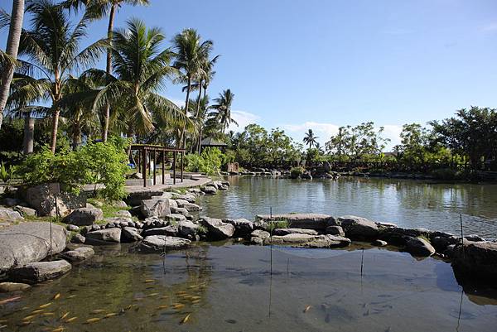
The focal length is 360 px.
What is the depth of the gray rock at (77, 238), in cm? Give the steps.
Endpoints: (70, 238), (85, 239)
Physical size ≈ 38.3 cm
Apparent size = √((85 − 70)² + (239 − 238)²) = 15 px
Depth = focal length × physical size ÷ apparent size = 360 × 38.3 ÷ 15 = 919.2 cm
